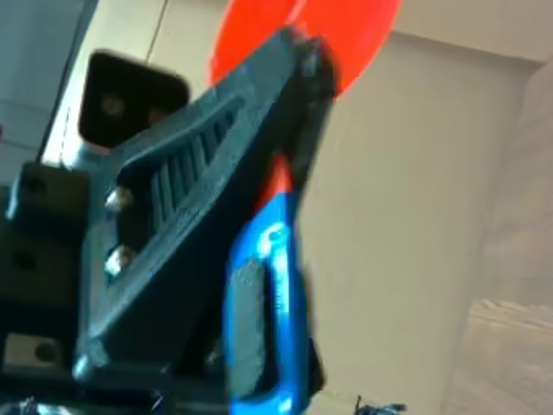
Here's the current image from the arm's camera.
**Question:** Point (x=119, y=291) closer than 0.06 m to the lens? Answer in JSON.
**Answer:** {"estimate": false}

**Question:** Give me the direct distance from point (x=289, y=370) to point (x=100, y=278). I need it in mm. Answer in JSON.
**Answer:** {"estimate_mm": 62}

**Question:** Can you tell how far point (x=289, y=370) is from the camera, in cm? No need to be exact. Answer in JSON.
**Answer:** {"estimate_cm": 9}

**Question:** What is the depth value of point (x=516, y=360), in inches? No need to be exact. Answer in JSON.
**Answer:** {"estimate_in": 27}

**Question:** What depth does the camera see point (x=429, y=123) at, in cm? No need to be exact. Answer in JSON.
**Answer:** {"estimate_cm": 95}

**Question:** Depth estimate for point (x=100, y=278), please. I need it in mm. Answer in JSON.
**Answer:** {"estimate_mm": 128}

